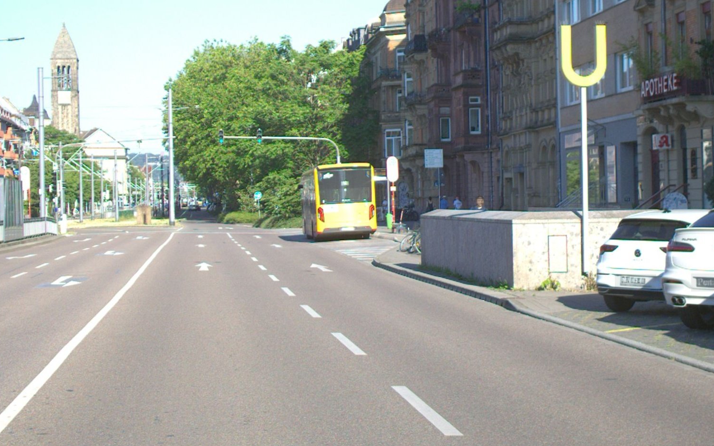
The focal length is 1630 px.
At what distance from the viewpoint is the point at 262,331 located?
19732 millimetres

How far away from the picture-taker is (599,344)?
1837cm

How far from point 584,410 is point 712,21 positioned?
141 feet

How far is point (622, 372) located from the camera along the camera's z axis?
1521cm

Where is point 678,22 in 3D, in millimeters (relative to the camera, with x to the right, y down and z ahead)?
(11167, -6933, 56806)

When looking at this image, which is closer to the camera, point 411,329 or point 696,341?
point 696,341

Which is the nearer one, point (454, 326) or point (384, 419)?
point (384, 419)

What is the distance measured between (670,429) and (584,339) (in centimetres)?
783

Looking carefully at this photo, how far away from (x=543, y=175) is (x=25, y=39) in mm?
26306

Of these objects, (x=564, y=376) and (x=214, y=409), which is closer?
(x=214, y=409)

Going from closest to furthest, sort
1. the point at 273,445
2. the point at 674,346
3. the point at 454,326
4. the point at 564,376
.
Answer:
the point at 273,445 < the point at 564,376 < the point at 674,346 < the point at 454,326

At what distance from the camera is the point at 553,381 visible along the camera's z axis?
47.0 ft

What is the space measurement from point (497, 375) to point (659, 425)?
3.43 metres

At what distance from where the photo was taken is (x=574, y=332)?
65.5ft

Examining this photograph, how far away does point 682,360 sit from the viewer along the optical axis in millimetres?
16280

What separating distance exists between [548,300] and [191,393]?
40.9 ft

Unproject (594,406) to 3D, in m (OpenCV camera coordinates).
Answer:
(1.82, 1.40, 12.61)

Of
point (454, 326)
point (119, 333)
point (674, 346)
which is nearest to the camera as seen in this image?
point (674, 346)

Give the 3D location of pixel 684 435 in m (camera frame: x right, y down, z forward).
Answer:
(2.18, 1.41, 10.96)

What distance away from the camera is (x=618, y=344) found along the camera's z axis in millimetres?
18276

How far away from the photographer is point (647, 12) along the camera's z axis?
61.1 meters

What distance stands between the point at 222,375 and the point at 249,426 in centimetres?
345

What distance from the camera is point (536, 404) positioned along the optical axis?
12.6 m
